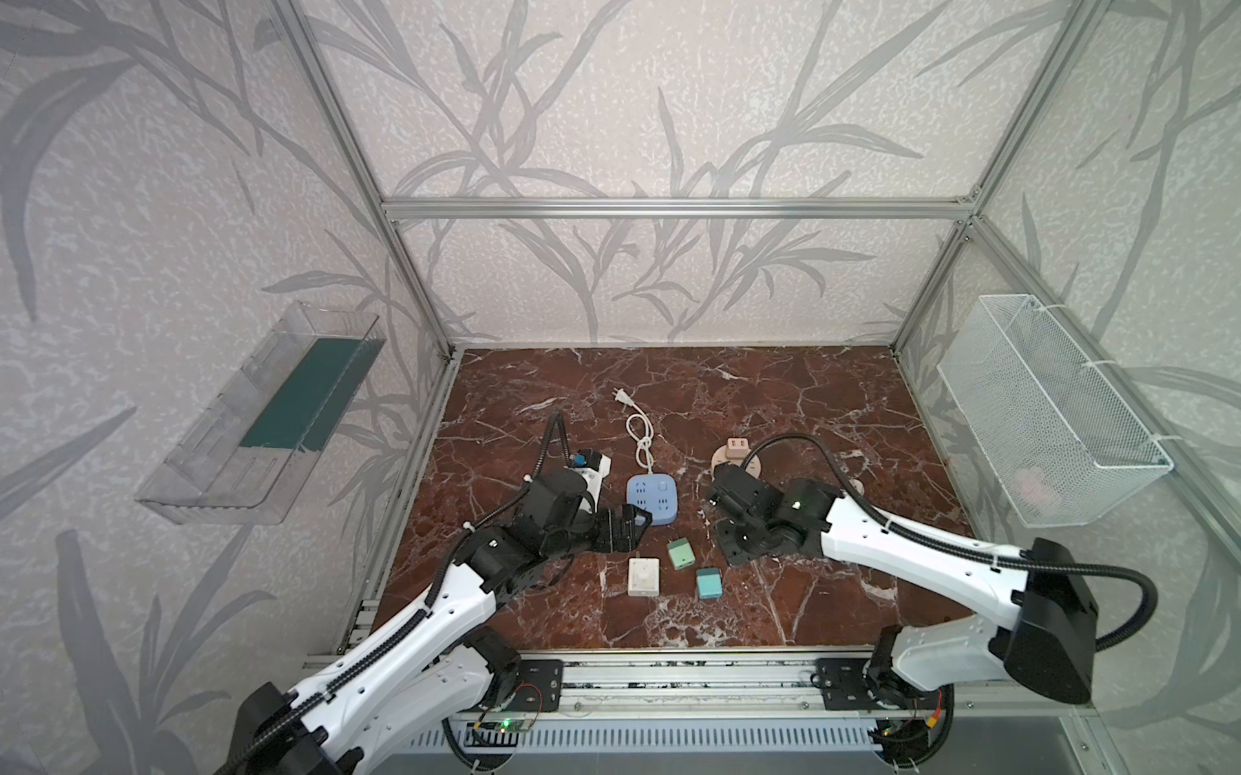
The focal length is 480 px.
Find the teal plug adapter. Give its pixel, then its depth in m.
(710, 581), 0.839 m
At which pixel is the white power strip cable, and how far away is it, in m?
(640, 427), 1.081 m
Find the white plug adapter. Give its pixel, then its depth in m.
(644, 576), 0.839 m
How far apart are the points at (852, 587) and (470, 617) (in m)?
0.665
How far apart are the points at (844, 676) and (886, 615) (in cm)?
14.0
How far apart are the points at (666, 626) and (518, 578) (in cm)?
38.0
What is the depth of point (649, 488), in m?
0.948
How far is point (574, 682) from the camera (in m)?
0.764
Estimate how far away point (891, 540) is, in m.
0.494
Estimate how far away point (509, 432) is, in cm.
107.6
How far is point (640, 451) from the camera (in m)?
1.026
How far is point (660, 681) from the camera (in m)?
0.770
